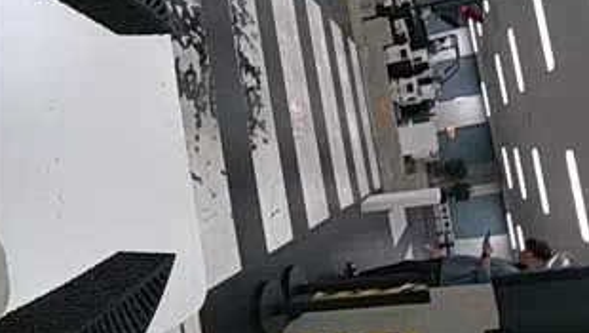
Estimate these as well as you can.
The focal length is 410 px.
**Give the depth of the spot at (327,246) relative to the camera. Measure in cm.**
351.7 cm.

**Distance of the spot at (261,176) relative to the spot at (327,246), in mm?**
1251 mm.

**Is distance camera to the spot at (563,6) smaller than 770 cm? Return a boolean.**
True

